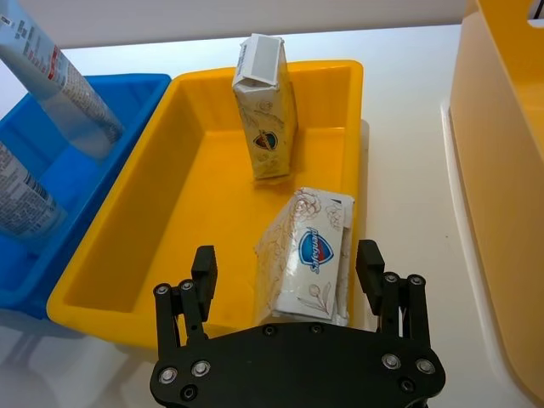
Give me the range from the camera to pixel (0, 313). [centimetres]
The distance from the camera to pixel (0, 313) is 29.2 centimetres.

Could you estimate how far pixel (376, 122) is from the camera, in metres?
In this image, the depth of pixel (376, 122) is roughly 0.346 metres.

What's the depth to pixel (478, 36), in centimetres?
The estimated depth of pixel (478, 36) from the camera is 22.6 centimetres.

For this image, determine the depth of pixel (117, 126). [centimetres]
The range from the camera to pixel (117, 126) is 32.8 centimetres.

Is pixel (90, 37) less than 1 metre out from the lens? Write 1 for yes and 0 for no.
1

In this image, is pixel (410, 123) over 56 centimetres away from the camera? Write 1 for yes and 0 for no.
0

